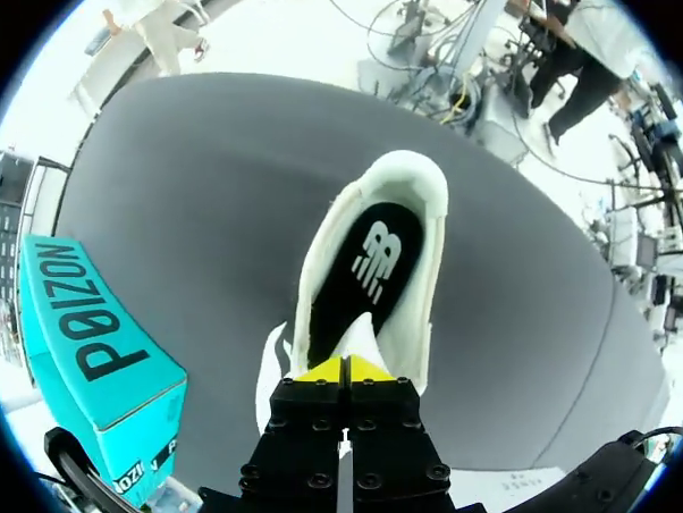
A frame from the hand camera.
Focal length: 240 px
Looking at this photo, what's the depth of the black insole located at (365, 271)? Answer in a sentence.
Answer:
From the look of it, the black insole located at (365, 271) is 7.4 inches from the camera.
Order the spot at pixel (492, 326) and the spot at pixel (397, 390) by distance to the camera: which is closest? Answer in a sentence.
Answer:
The spot at pixel (492, 326) and the spot at pixel (397, 390) differ in depth, and the closer of them is the spot at pixel (397, 390).
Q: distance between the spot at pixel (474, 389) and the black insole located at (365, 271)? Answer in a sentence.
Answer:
The Euclidean distance from the spot at pixel (474, 389) to the black insole located at (365, 271) measures 7.5 inches.
